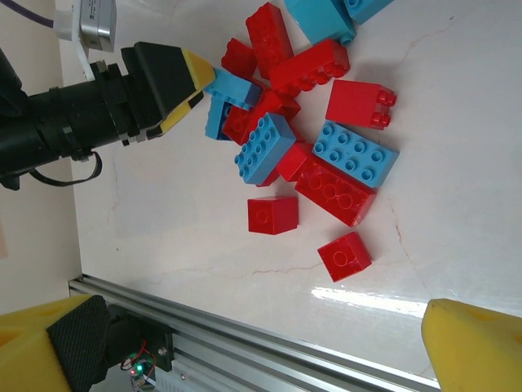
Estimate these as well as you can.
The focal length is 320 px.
Between the blue brick at (354,154) and the image centre, which has the larger pixel x-coordinate, the object or the centre?
a. the centre
b. the object

b.

Fill the blank with left or right so the sentence is incorrect for the camera view: 'The gripper is not to the ___ of the red lego at (360,104).'
a. right
b. left

b.

Taking image rows numbered from the bottom, is the row of the blue lego at (234,90) minus the row of the blue brick at (354,154) positive or negative?
a. positive
b. negative

a.

If you were aiming the camera, would you swing it left or right to put the blue brick at (354,154) dead centre?
a. left
b. right

b.

If sunlight bounced off a mirror at the blue lego at (234,90) and landed on the red lego at (360,104), which way in the frame would the reflected light travel, left or right?
a. right
b. left

a.

